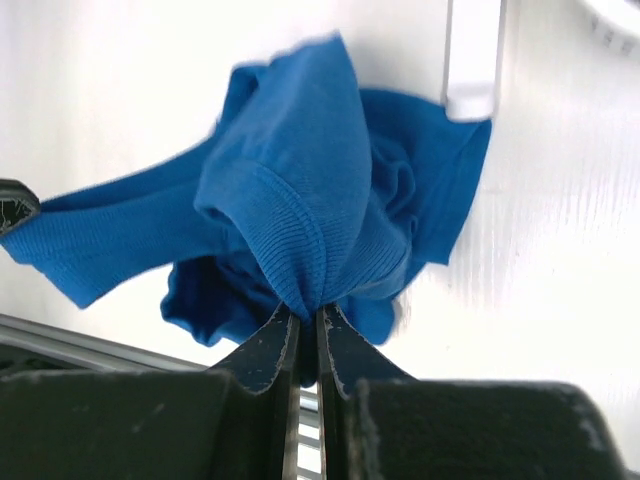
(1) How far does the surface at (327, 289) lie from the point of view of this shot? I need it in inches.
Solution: 5.0in, roughly.
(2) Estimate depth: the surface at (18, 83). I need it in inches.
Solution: The surface at (18, 83) sits about 18.2in away.
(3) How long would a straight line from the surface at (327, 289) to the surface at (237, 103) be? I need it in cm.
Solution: approx 20.3cm
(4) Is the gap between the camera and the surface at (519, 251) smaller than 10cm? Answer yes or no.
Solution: no
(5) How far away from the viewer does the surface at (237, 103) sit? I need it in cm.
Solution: The camera is 28.1cm from the surface at (237, 103).
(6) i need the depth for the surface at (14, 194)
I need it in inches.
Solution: It's 6.6in away.
